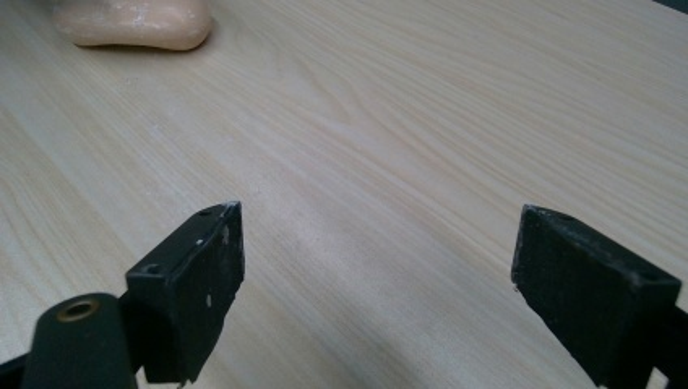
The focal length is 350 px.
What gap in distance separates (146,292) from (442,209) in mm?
145

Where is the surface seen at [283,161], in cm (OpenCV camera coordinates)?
(-3.2, -1.8, 18.9)

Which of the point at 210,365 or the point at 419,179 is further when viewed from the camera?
the point at 419,179

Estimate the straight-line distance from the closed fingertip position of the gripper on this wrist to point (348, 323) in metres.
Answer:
0.056

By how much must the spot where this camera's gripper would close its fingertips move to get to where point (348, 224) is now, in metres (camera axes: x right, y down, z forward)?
(-0.006, 0.006, 0.058)

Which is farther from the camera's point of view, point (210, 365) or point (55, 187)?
point (55, 187)

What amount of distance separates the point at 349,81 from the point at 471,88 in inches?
3.23

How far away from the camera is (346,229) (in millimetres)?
169

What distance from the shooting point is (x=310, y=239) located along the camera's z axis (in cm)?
16.5

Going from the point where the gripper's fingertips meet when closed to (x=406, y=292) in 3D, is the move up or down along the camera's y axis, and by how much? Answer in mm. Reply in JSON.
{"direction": "down", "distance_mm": 34}

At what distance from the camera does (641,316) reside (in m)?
0.065

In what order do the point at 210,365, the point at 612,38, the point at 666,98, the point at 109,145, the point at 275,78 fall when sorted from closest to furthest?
the point at 210,365
the point at 109,145
the point at 275,78
the point at 666,98
the point at 612,38

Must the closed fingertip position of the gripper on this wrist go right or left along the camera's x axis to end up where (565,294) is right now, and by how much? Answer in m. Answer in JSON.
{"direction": "right", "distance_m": 0.042}

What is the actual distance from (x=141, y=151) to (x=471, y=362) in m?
0.187

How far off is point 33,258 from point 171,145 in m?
0.078

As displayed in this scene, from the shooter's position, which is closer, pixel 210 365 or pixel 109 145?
pixel 210 365

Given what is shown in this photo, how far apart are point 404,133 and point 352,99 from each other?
0.132ft

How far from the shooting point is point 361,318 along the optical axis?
0.481 ft

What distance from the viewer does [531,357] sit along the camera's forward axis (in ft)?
0.470

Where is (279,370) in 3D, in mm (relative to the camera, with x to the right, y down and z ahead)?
(-24, 67, 133)

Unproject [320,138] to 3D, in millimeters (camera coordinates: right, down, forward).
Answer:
(-12, -32, 200)

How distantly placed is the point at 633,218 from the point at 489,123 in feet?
0.299

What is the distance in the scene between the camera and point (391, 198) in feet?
0.594

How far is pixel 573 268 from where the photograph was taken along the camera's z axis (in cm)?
7.8

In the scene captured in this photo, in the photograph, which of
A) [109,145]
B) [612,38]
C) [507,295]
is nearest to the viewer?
[507,295]

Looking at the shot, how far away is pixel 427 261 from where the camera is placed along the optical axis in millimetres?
163

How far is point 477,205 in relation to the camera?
0.183 m
